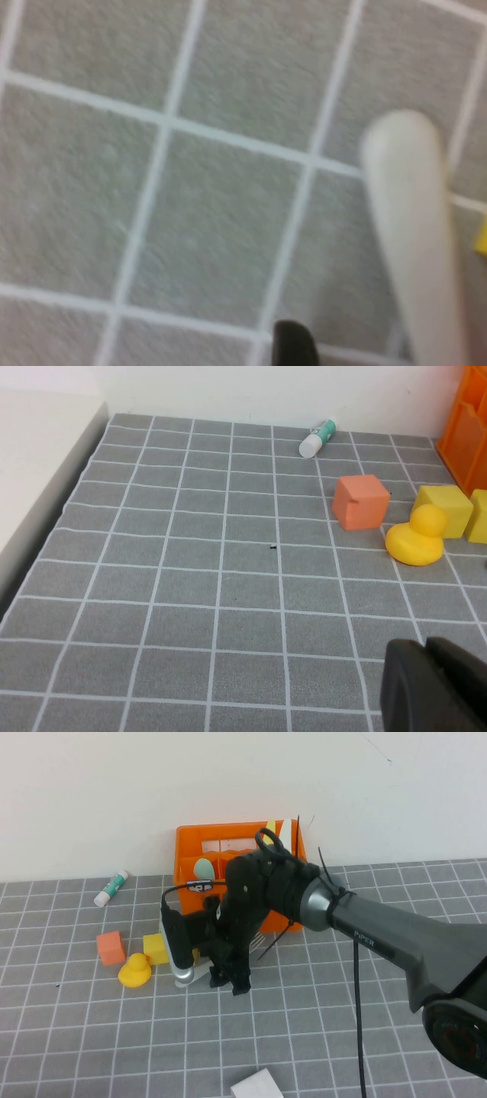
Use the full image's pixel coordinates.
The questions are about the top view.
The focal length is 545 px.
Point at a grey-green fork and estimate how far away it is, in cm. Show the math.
Pixel: (415, 257)
Endpoints: (388, 272), (456, 261)
Apparent size = sqrt((456 - 388)^2 + (272 - 261)^2) = 69 px
Physical size: about 2.0 cm
Depth = focal length * physical size / apparent size = 545 * 2.0 / 69 = 15.8 cm
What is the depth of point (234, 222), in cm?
14.1
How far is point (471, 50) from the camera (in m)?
0.150
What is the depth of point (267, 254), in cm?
14.4
